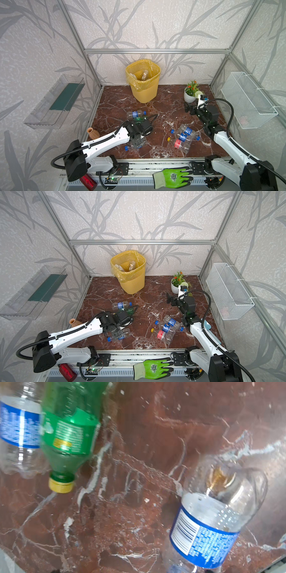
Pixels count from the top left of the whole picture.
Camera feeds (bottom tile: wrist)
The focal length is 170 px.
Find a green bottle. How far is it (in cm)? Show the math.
Pixel: (74, 411)
Endpoints: (42, 411), (100, 414)
Size in pixels = √((100 − 42)² + (414 − 411)²) = 58 px
Actual size ≈ 5.6 cm
Distance = focal length × actual size / size in pixels = 170 × 5.6 / 58 = 16.4 cm
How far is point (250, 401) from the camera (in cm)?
15.3
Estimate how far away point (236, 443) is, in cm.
16.7
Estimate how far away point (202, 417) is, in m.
0.171
